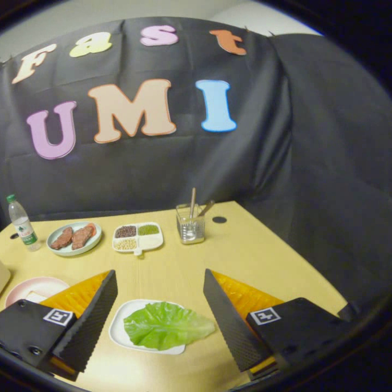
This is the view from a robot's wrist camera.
nearer to lens (the leafy greens at (167, 325) / the spot at (147, 73)) ... The leafy greens at (167, 325).
distance from the spot at (89, 269) to the leafy greens at (167, 325) ... 28.3 cm.
the spot at (216, 260) distance from the white tray at (118, 329) ... 30.3 cm.
the white tray at (118, 329) depth (from camera) ... 21.1 cm.
camera-to-spot at (216, 260) distance ... 43.5 cm.
